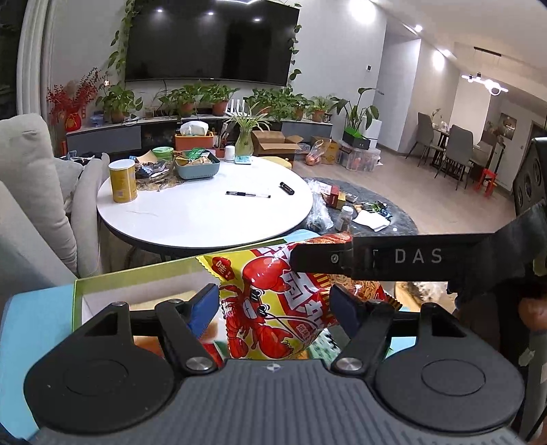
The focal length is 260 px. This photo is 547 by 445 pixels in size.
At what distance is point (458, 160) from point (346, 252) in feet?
13.055

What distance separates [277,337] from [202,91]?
7.498 ft

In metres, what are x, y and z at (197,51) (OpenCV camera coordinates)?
(-0.668, -1.550, 1.778)

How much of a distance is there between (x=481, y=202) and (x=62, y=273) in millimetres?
4600

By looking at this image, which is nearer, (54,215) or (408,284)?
(54,215)

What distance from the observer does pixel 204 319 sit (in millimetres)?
117

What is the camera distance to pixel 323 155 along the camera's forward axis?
8.380 ft

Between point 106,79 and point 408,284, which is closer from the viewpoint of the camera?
point 408,284

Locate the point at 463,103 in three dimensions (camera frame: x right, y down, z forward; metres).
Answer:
(3.911, -2.588, 3.732)

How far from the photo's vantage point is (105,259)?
2.087 feet

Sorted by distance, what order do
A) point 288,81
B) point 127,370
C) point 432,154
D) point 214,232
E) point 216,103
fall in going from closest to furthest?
point 127,370 < point 214,232 < point 216,103 < point 288,81 < point 432,154

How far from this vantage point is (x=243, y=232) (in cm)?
63.8

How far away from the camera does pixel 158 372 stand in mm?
53

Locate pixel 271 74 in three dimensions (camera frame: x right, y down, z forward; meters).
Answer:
(-0.019, -1.540, 2.224)

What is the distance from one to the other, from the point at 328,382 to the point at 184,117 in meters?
2.288

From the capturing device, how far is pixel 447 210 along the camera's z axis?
2.378 metres

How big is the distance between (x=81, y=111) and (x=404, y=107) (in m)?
4.279

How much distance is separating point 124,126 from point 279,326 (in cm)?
217.7

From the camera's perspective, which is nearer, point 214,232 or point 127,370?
point 127,370

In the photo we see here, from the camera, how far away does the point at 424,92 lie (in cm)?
338.1

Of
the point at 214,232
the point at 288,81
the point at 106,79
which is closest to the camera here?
the point at 214,232

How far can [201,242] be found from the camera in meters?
0.580

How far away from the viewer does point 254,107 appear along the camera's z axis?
2283 mm
